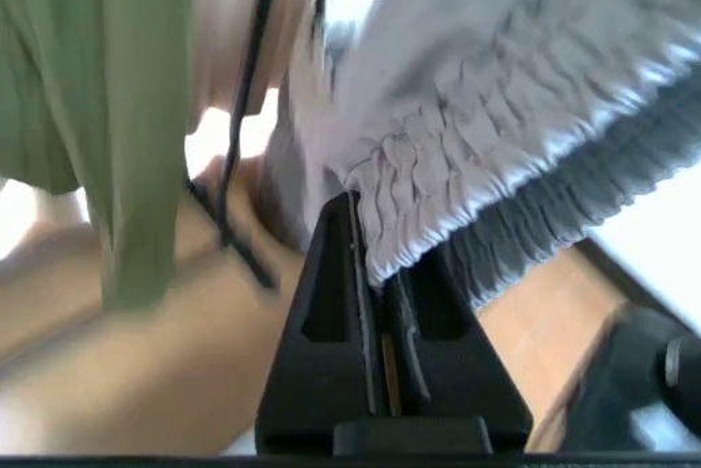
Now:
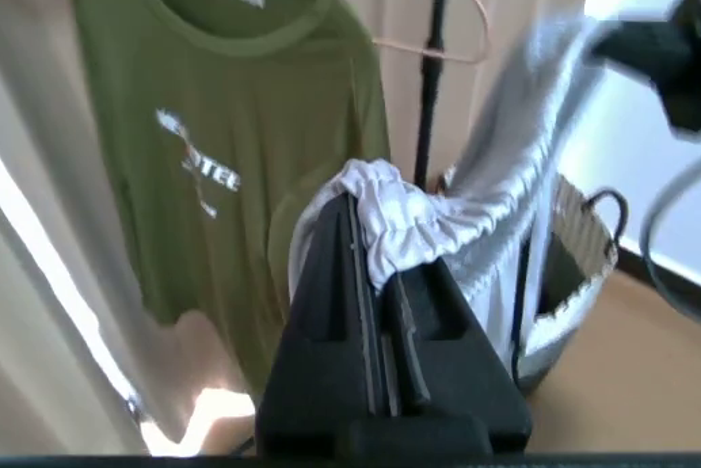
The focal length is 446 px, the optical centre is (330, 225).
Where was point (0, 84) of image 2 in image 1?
out of view
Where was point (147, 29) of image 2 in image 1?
out of view
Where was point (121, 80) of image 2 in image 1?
out of view
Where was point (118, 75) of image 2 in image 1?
out of view
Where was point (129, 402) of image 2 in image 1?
out of view
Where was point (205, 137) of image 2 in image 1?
out of view
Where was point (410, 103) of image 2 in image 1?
out of view
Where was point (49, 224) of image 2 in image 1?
out of view
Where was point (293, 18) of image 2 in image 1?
out of view
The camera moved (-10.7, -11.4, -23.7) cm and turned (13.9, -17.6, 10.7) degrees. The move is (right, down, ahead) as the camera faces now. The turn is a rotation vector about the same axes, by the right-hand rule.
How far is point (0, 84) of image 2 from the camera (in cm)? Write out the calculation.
Same point in image 1: out of view, so can't triangulate
Depth ≈ 45.8 cm
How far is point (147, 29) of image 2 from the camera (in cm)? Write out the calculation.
Same point in image 1: out of view, so can't triangulate
Depth ≈ 41.6 cm
